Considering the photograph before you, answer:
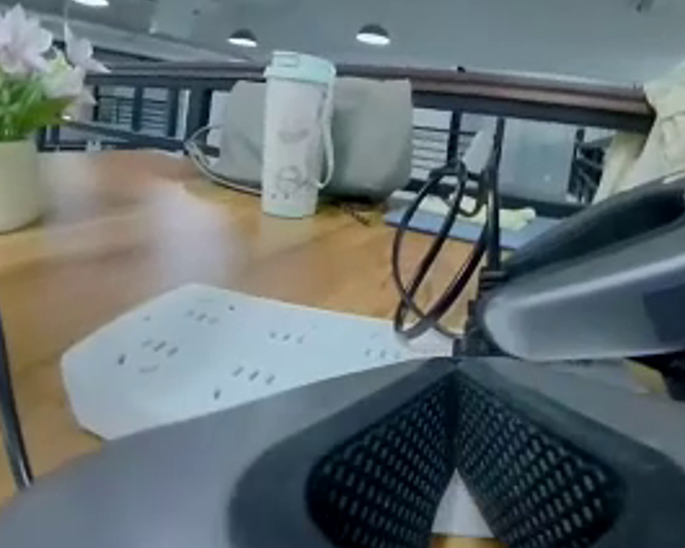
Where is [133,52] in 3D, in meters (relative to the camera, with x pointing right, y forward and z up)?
(-3.192, 5.003, 2.903)

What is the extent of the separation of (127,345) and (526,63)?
5.871 m

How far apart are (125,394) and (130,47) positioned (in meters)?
6.455

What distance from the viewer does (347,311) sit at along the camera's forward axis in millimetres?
266

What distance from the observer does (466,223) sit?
18.21 inches

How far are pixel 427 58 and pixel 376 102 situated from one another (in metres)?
5.557

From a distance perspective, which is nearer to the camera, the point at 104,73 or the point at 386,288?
the point at 386,288

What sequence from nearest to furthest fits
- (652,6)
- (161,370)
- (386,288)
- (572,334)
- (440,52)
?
(572,334) → (161,370) → (386,288) → (652,6) → (440,52)

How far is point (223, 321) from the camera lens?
194 mm

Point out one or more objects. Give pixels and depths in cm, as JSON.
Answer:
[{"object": "strip", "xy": [223, 352], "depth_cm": 17.4}]

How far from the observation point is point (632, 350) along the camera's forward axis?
0.334 ft

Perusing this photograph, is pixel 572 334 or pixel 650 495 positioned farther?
pixel 572 334

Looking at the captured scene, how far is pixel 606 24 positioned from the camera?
351.5 centimetres

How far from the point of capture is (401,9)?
4520 mm

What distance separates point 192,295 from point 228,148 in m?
0.461

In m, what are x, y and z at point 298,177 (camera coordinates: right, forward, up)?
(-0.053, 0.454, 0.110)

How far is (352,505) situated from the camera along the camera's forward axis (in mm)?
79

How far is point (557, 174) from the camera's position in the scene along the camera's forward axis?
4.959 metres
